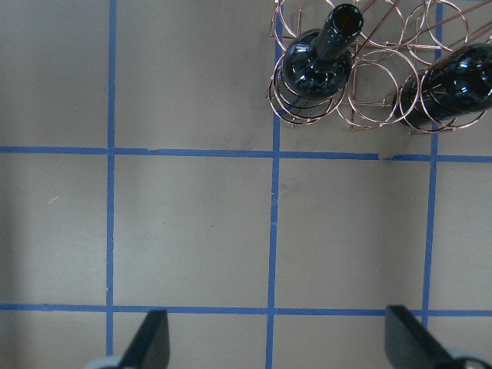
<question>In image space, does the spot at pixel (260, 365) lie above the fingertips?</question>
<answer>No.</answer>
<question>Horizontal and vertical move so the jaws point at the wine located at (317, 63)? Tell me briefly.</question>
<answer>About 54 mm to the right and 157 mm up.</answer>
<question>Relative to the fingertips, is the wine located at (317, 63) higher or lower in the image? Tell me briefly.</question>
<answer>In the image, the wine located at (317, 63) appears higher than the fingertips.</answer>
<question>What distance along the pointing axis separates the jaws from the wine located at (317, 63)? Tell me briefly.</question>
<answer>Looks like 195 mm.</answer>
